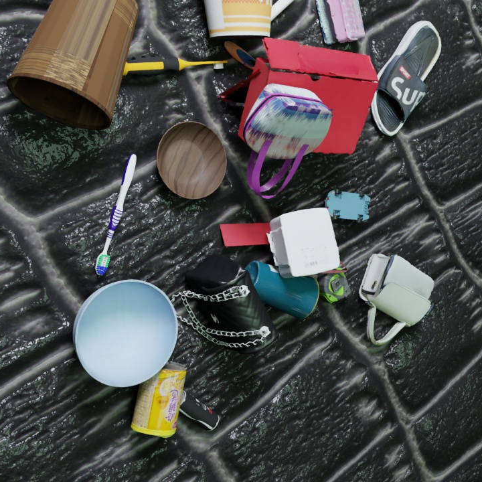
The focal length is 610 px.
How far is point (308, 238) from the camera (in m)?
0.988
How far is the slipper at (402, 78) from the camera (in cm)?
122.7
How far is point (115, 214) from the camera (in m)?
0.897
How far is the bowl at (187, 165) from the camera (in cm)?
95.9
